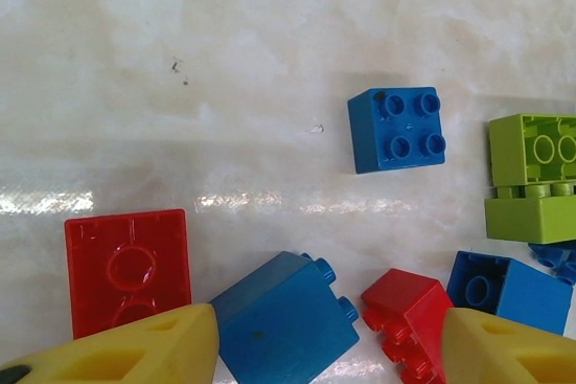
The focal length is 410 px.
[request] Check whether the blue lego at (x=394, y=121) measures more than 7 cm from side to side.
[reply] no
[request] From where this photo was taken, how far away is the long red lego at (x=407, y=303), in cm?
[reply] Roughly 14.5 cm.
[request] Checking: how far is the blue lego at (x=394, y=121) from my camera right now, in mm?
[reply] That's 159 mm.
